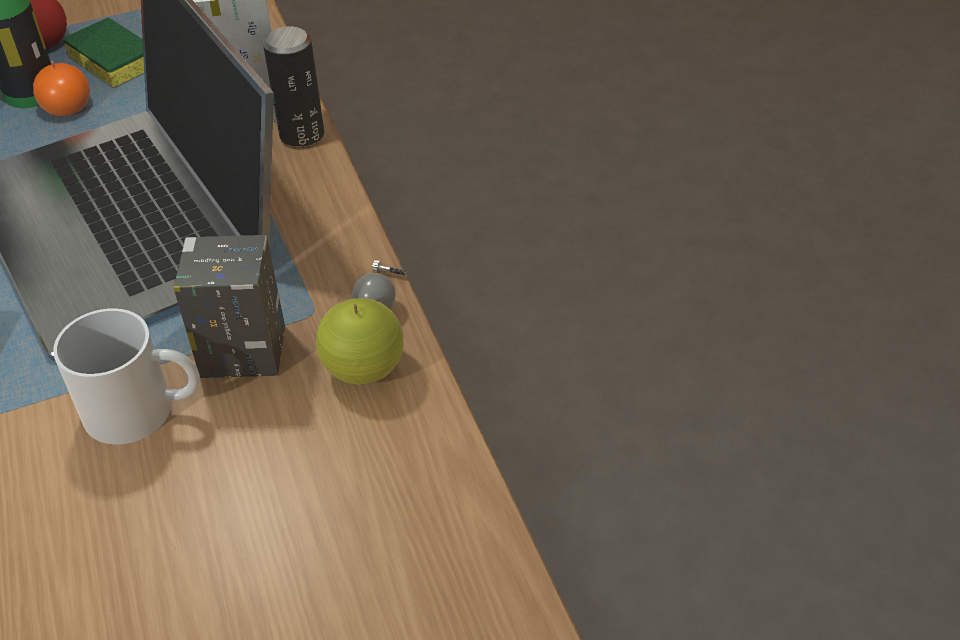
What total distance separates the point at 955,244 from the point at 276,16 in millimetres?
1641

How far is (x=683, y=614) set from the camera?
6.103ft

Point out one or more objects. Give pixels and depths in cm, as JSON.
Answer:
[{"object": "bolt", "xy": [380, 267], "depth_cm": 116.5}, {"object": "mug", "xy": [125, 389], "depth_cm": 97.7}]

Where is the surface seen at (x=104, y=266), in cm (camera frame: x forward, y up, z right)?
(116.9, 5.5, -38.8)

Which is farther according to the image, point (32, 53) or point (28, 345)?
point (32, 53)

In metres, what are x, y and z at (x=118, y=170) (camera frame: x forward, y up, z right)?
(1.279, 0.169, -0.409)

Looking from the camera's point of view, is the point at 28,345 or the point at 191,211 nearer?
the point at 28,345

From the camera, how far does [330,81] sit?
296.4 centimetres

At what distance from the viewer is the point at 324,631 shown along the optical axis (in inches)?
34.91

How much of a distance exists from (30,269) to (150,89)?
280 mm

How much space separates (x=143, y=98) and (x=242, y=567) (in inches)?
27.85

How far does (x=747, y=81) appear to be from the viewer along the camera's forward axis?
292.9 centimetres

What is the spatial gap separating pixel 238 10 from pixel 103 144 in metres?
0.228

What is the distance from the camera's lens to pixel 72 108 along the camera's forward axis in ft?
4.441

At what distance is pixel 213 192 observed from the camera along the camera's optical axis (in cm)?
122.6

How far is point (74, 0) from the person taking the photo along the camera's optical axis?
1.571m

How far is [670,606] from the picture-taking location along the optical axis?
1.871 m

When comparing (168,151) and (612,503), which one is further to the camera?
(612,503)
